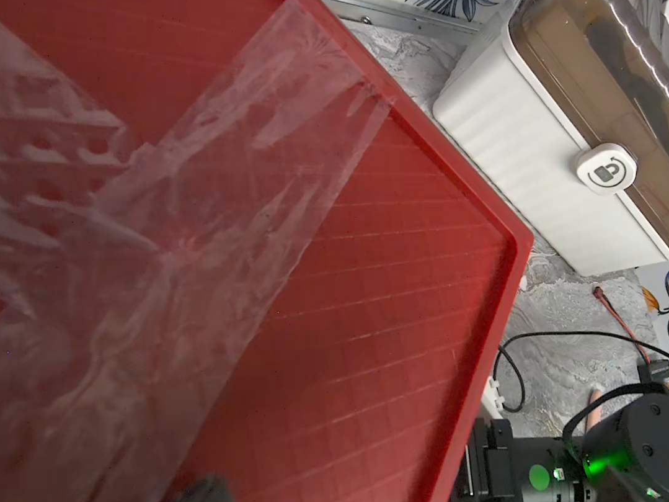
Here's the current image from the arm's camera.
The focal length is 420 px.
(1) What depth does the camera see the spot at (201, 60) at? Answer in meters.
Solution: 0.132m
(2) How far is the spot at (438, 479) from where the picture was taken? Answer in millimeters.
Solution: 131mm
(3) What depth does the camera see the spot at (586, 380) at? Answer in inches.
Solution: 18.6in
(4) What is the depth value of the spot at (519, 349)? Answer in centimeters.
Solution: 43.4cm
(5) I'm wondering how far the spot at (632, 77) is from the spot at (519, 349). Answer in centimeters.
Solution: 27.3cm
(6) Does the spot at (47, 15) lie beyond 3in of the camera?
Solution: yes
